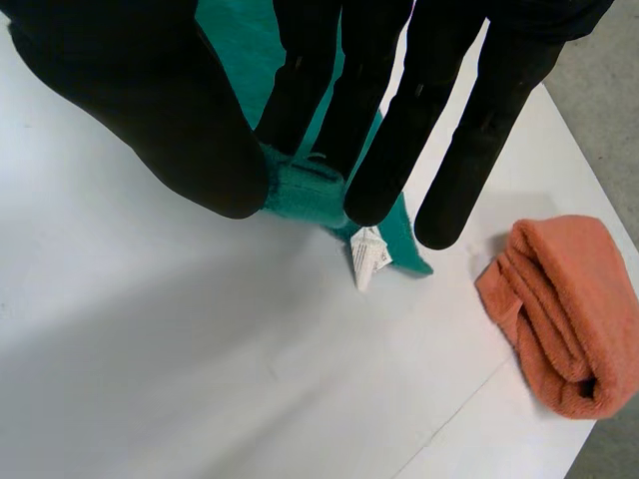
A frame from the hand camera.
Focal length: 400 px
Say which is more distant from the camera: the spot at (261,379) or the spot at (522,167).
the spot at (522,167)

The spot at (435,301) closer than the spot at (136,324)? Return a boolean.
false

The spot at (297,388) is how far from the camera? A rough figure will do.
approximately 11 in

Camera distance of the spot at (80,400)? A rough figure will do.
approximately 9 in

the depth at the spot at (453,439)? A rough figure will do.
approximately 13 in

